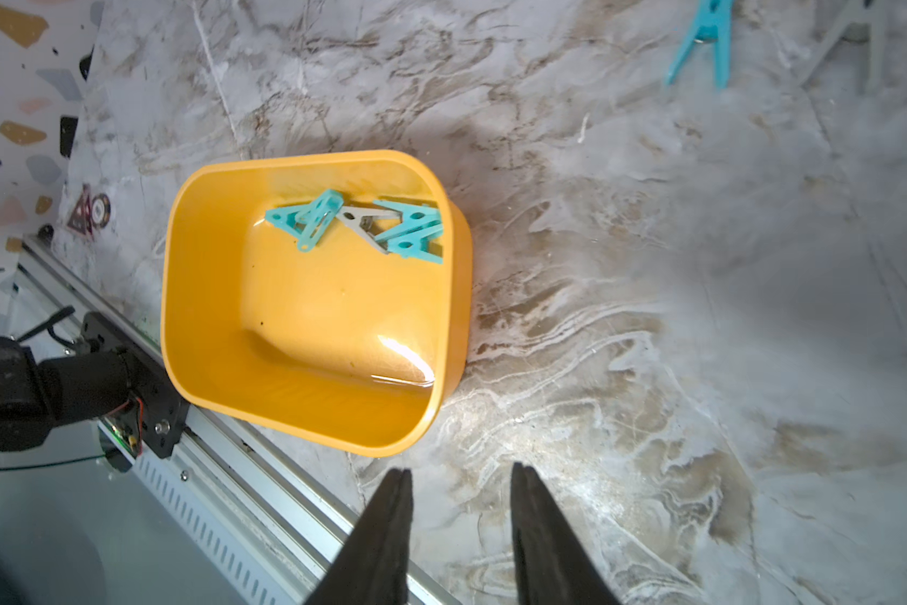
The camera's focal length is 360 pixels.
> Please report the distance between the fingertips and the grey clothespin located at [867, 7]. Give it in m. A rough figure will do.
0.26 meters
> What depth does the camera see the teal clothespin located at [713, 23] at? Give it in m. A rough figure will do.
0.19 meters
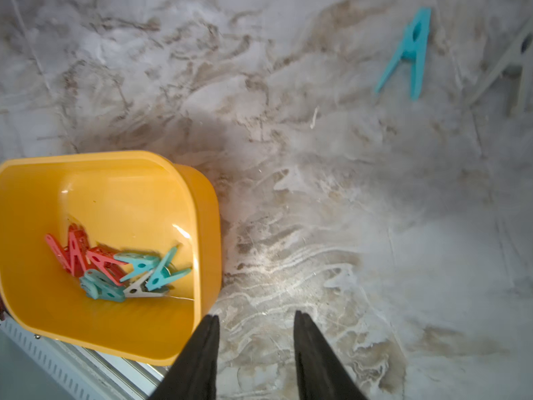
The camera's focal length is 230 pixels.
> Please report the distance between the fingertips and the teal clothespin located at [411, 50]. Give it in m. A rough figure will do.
0.20 meters
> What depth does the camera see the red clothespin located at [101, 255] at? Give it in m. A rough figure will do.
0.26 meters
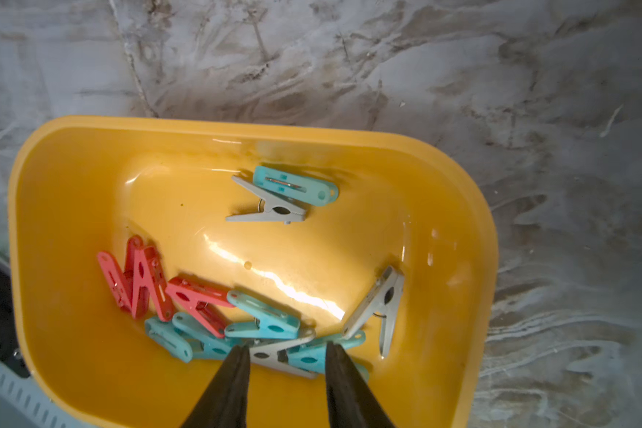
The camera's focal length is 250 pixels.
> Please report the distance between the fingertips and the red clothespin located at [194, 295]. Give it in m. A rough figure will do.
0.11 meters
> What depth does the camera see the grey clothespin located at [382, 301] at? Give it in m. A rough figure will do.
0.16 meters
